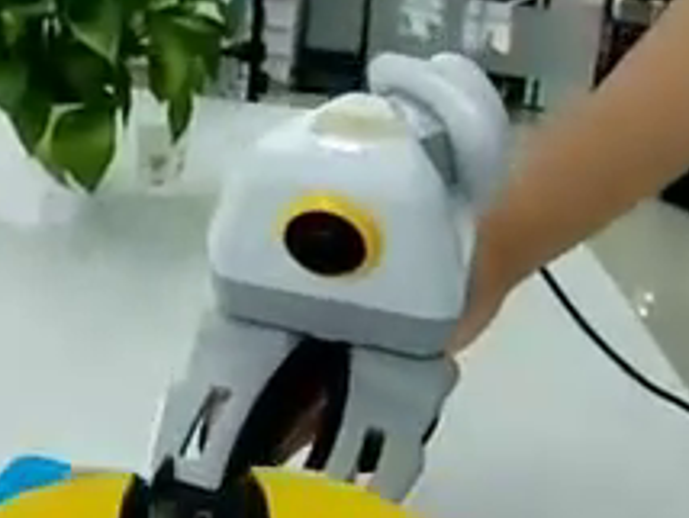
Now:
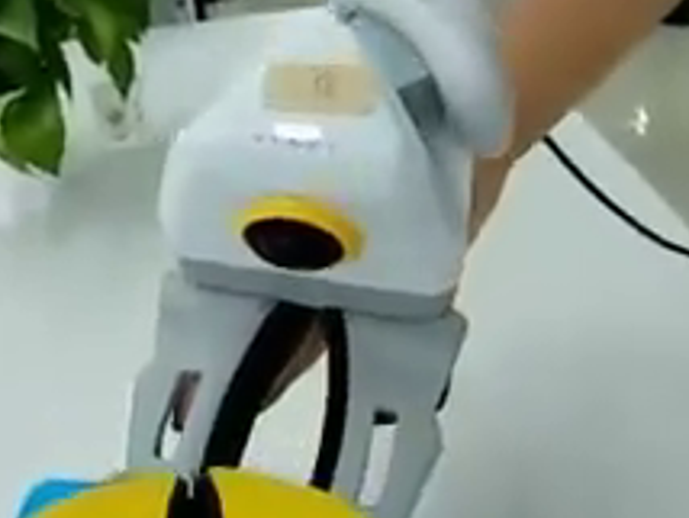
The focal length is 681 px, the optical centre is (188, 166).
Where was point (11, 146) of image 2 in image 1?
[57, 153]
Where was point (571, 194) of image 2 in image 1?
[566, 333]
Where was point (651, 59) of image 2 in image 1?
[670, 243]
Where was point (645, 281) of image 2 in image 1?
[634, 422]
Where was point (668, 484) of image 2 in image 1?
out of view
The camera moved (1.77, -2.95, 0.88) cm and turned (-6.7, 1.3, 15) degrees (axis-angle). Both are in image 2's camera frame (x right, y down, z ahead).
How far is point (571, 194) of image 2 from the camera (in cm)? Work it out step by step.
Same point in image 1: (566, 333)
Lens distortion: too large to triangulate
Estimated depth ≈ 51.8 cm
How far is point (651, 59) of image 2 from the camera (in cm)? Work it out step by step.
Same point in image 1: (670, 243)
Lens distortion: too large to triangulate
Estimated depth ≈ 369.6 cm
